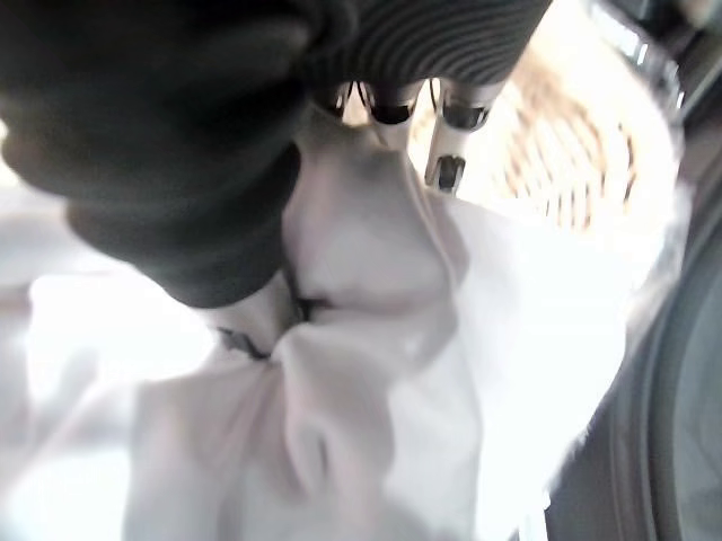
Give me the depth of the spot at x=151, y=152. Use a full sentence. Looking through the camera, the spot at x=151, y=152 is about 50 millimeters away.
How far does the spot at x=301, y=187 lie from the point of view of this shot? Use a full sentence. Relative to the camera, the spot at x=301, y=187 sits at a depth of 78 millimeters.
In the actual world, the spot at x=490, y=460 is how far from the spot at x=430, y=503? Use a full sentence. The 3D distance between the spot at x=490, y=460 and the spot at x=430, y=503 comes to 22 millimeters.
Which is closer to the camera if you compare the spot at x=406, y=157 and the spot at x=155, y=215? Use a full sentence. Between the spot at x=406, y=157 and the spot at x=155, y=215, the lens is nearest to the spot at x=155, y=215.
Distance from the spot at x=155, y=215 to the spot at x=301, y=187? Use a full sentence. The straight-line distance between the spot at x=301, y=187 and the spot at x=155, y=215 is 30 millimeters.
